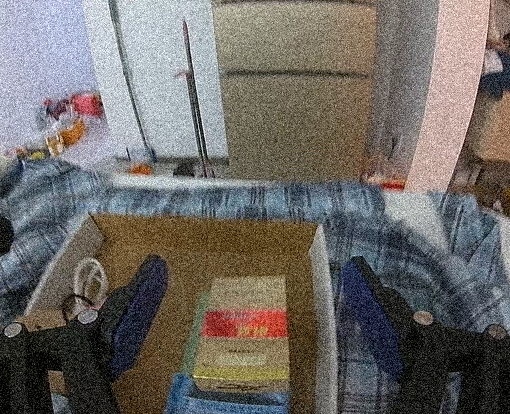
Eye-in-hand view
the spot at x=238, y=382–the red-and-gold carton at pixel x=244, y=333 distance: 3.5 cm
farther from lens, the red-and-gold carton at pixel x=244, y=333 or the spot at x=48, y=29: the spot at x=48, y=29
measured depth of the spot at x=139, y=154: 176.6 cm
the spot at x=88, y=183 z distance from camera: 36.8 cm
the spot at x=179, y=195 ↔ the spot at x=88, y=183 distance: 15.1 cm
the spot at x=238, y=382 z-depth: 14.3 cm
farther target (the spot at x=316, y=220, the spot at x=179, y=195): the spot at x=179, y=195
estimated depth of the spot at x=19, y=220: 28.7 cm
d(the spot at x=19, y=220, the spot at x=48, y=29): 304.4 cm
